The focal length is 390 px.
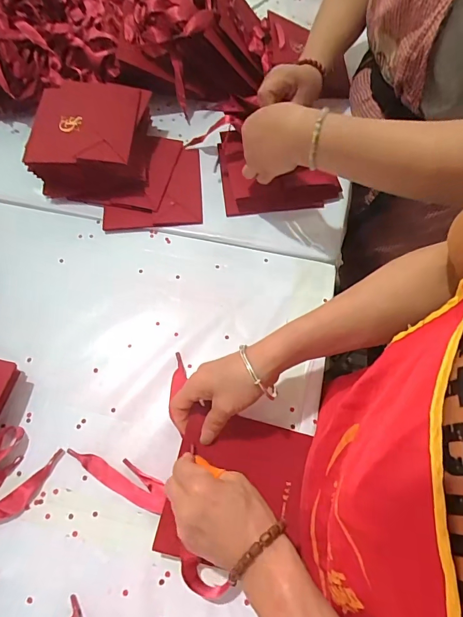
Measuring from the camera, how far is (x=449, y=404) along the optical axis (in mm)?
167

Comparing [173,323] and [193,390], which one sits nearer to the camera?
[193,390]

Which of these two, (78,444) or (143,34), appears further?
(143,34)

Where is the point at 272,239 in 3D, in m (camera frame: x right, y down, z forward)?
(0.057, -0.094, 0.530)

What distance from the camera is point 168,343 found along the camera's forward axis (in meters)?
0.47

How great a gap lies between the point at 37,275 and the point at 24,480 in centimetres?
25.4

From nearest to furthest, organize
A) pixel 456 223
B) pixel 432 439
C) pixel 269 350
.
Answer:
pixel 432 439
pixel 456 223
pixel 269 350

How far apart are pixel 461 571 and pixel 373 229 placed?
1.985ft

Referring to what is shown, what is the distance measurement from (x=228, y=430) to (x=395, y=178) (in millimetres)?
308

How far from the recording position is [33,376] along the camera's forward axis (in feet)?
1.50

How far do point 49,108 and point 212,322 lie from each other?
0.38m

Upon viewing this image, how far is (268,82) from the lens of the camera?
48.6cm

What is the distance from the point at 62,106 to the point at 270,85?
288 millimetres

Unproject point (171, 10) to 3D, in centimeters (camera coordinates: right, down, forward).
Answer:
(-8.4, -42.0, 54.3)

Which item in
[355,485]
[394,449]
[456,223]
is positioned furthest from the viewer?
[456,223]

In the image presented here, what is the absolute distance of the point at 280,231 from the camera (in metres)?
0.53

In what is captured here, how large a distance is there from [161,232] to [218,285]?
0.377 feet

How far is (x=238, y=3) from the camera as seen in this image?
1.979 ft

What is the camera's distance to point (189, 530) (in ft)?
0.99

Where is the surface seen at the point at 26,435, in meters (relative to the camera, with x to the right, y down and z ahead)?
(-0.228, 0.142, 0.429)

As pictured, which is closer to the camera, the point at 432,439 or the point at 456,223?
the point at 432,439

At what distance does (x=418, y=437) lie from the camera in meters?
0.17

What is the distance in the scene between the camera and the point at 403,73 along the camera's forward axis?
1.580 feet
